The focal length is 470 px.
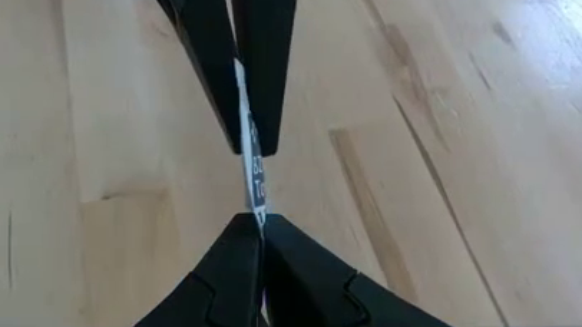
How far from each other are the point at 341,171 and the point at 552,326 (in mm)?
113

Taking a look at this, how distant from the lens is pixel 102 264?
203 millimetres

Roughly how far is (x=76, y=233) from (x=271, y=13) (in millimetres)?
154

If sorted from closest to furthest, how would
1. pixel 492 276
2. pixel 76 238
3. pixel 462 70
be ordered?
pixel 76 238 < pixel 492 276 < pixel 462 70

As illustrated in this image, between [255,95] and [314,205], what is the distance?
127mm

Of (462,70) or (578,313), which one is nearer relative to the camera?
(578,313)

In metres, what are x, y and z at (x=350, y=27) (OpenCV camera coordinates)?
(0.035, -0.082, 0.289)

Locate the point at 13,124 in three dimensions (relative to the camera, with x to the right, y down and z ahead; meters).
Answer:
(-0.147, -0.021, 0.229)

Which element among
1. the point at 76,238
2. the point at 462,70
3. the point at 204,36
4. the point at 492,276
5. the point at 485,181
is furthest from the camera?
the point at 462,70

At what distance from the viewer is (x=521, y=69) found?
0.948ft

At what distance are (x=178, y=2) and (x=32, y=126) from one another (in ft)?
0.56

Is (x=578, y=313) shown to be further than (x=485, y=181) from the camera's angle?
No

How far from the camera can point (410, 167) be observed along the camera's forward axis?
0.25 m

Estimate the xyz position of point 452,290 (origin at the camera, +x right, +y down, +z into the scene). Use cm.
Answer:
(7.1, 5.7, 22.2)

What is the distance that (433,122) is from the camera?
0.26 meters

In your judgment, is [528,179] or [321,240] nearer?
[321,240]

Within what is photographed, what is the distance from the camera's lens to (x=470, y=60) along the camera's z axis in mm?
288

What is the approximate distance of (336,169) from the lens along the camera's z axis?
0.24 metres

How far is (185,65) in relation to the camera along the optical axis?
261 millimetres

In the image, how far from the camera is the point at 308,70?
270mm

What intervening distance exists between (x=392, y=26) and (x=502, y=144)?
93 mm

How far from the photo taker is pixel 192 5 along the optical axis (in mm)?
104

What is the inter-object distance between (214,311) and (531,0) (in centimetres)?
32.6
